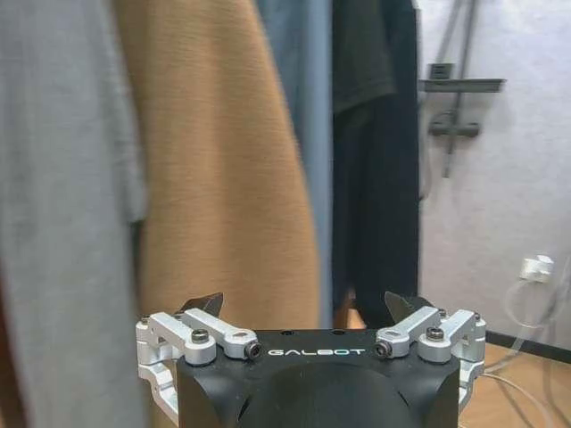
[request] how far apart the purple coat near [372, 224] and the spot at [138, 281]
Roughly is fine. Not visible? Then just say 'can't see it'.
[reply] can't see it
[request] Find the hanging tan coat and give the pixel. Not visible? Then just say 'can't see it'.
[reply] [223, 160]
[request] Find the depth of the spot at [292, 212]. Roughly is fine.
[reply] Around 28 cm
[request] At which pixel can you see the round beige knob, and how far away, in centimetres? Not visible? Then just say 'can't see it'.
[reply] can't see it
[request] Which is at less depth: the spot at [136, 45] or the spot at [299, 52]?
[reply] The spot at [136, 45]
